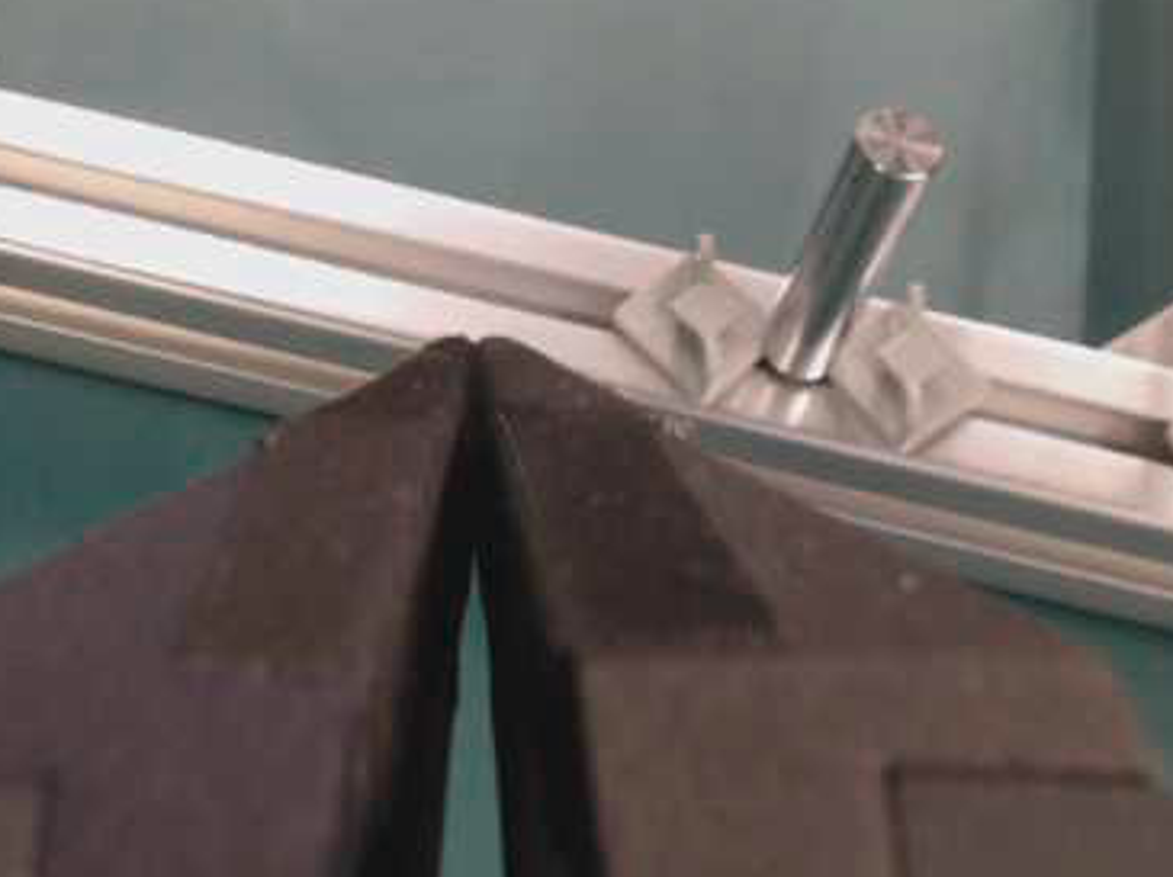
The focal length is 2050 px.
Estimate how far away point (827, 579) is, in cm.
9.0
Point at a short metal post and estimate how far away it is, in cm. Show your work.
Location: (898, 146)
Edges: (813, 226), (885, 262)
Apparent size = sqrt((885 - 813)^2 + (262 - 226)^2) = 80 px
Physical size ≈ 1.1 cm
Depth = focal length * physical size / apparent size = 2050 * 1.1 / 80 = 28.2 cm
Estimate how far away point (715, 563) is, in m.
0.093
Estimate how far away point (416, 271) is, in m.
0.330
